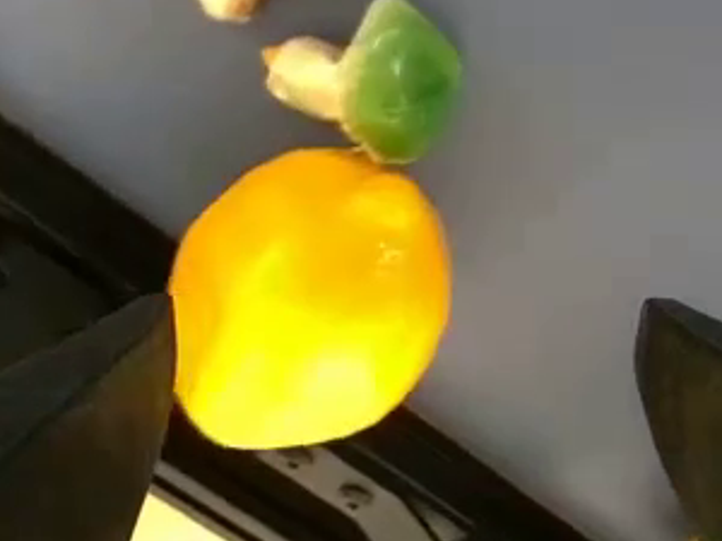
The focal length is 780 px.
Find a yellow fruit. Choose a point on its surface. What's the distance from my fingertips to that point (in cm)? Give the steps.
Where the fingertips would meet: pixel (382, 335), depth: about 11.0 cm
Yellow fruit: pixel (311, 287), depth: about 12.7 cm
Forward = object depth - fingertip depth = 12.7 - 11.0 = 1.7 cm
Right of the fingertips: about -1.0 cm
Down from the fingertips: about -0.5 cm
Straight-line distance = sqrt(forward^2 + right^2 + down^2) = sqrt(1.7^2 + (-1.0)^2 + (-0.5)^2) = 2.0 cm
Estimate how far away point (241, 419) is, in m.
0.140
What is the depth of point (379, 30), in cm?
13.4
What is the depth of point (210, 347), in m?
0.137
